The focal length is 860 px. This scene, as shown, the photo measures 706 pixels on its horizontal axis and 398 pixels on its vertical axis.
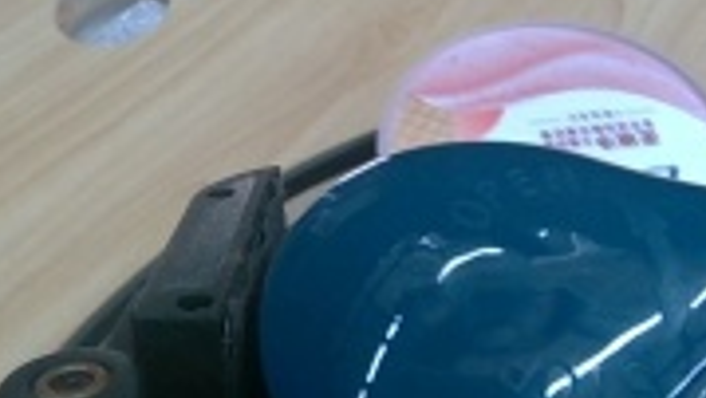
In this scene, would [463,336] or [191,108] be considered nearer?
[463,336]

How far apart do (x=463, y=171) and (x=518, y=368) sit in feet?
0.069

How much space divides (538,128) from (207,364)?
0.173 m

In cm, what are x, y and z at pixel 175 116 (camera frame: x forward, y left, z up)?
(33.8, 6.9, 3.2)

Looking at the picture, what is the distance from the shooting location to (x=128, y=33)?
37.0 cm

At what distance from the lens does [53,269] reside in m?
0.299

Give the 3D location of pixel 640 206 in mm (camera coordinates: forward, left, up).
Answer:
(79, -27, -1)

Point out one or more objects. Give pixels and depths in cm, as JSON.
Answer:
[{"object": "blue drop-shaped cap", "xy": [554, 348], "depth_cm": 7.1}]

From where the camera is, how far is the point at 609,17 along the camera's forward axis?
360mm

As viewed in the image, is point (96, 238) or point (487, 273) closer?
point (487, 273)

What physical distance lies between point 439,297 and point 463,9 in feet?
1.005

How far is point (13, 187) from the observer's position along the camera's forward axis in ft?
1.051

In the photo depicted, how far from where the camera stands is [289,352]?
76 millimetres

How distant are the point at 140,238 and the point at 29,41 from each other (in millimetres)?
119

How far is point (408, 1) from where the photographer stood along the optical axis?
14.58 inches

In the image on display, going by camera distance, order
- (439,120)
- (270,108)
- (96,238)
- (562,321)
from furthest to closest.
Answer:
(270,108) → (96,238) → (439,120) → (562,321)

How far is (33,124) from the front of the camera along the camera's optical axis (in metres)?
0.338

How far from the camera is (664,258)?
7.5cm
